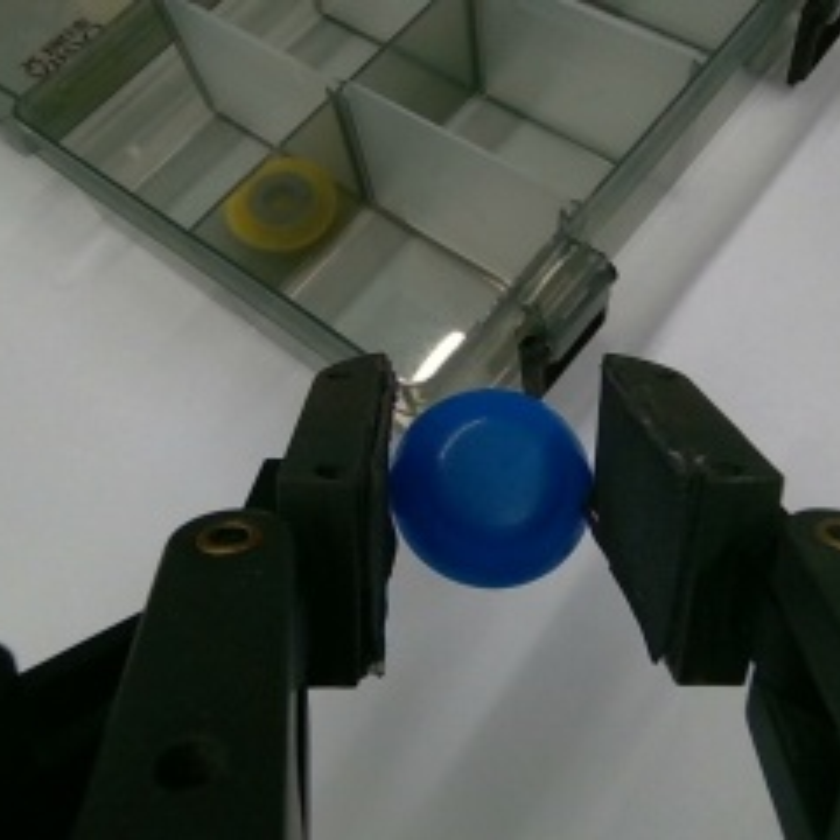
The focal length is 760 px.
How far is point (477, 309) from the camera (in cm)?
19.1
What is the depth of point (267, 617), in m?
0.062
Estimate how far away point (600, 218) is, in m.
0.156
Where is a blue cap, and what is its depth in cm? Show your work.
Position in the image: (488, 488)
Edges: (491, 390), (491, 586)
Size in pixels = 586 − 390 = 196 px
Actual size ≈ 2.5 cm
Distance from the camera = focal length × actual size ÷ size in pixels = 760 × 2.5 ÷ 196 = 9.7 cm
